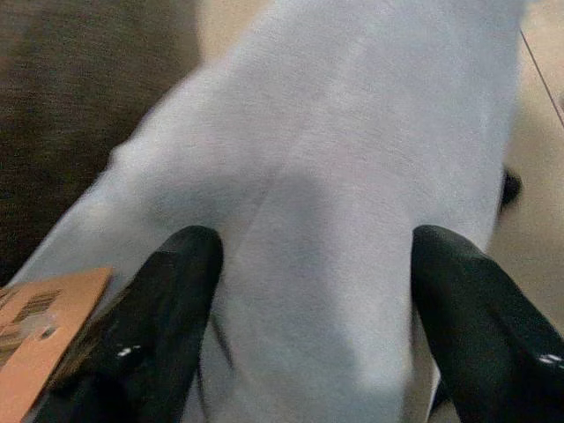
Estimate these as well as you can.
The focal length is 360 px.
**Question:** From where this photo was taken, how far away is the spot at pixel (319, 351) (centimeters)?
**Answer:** 7.6 cm

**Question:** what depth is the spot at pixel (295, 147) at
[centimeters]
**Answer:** 9.5 cm

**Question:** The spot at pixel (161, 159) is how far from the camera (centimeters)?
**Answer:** 10.3 cm

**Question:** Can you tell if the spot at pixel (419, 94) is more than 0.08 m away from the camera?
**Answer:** Yes

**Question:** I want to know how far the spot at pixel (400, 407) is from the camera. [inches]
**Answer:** 3.3 in

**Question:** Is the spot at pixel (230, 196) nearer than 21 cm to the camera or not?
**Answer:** Yes

